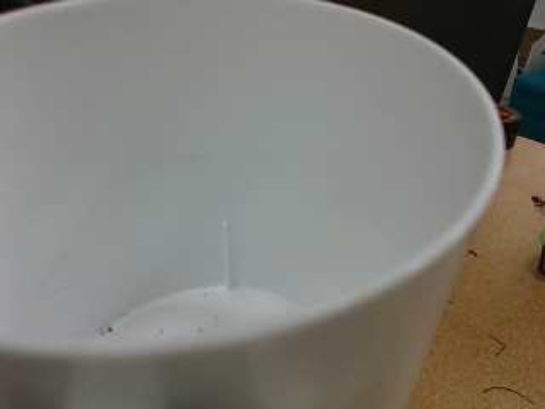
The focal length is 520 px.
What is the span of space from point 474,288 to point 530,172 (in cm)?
31.6

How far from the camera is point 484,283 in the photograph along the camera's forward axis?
0.554 m

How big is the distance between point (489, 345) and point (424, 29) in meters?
0.613

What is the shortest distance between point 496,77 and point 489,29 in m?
0.102

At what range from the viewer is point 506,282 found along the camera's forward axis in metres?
0.556

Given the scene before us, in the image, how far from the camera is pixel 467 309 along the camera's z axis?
1.701ft

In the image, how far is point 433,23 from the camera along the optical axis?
0.913 meters

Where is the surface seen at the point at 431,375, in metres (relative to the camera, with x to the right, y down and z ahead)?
(0.128, 0.146, 0.446)

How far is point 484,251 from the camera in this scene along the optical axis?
604 mm

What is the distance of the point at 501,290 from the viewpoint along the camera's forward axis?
0.545 meters

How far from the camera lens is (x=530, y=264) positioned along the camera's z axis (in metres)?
0.584

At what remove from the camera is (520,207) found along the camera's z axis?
0.691 metres

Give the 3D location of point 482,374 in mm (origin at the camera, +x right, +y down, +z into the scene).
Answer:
(172, 145, 449)

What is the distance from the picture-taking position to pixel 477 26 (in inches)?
37.47

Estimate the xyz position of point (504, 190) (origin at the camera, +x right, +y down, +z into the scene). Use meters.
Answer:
(0.312, -0.019, 0.731)
